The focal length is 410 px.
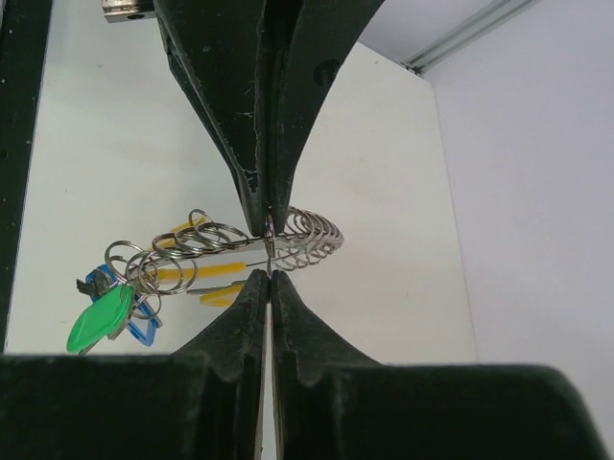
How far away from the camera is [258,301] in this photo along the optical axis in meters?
0.108

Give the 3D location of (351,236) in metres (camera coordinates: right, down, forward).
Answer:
(0.063, 0.009, 0.604)

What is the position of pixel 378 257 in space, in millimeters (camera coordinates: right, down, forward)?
(106, 41, 633)

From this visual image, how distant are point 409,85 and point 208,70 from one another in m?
0.800

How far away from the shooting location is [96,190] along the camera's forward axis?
0.382 metres

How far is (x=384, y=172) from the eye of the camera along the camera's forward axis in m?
0.700

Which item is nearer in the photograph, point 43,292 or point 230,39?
point 230,39

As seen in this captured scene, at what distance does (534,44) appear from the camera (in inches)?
29.12

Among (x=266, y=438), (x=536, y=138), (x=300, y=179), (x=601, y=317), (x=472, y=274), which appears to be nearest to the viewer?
(x=266, y=438)

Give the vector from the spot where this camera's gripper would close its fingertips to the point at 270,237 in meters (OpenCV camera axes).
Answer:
(0.000, -0.014, 0.011)

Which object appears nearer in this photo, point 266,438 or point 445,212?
point 266,438

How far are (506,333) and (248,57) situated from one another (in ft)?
2.412

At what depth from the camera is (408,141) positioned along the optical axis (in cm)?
77.2

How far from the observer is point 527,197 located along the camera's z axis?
28.16 inches

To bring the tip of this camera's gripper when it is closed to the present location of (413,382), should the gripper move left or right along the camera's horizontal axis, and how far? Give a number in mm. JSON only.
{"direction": "right", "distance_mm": 23}

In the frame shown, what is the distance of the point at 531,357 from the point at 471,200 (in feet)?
0.936

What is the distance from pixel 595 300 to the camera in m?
0.624

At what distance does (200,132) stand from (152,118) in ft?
0.191

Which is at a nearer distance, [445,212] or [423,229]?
[423,229]

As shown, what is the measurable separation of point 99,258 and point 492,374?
1.292 feet

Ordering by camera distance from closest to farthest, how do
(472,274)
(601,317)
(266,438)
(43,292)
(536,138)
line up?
(266,438), (43,292), (601,317), (536,138), (472,274)

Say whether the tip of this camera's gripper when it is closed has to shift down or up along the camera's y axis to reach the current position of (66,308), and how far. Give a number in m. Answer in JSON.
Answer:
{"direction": "down", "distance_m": 0.051}

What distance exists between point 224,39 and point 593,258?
70.0 centimetres

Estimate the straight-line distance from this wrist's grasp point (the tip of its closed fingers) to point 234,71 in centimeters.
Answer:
7.4

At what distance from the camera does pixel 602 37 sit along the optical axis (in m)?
0.661

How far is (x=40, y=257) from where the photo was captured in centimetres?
33.7

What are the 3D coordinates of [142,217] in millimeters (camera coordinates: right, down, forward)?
(-167, -13, 405)
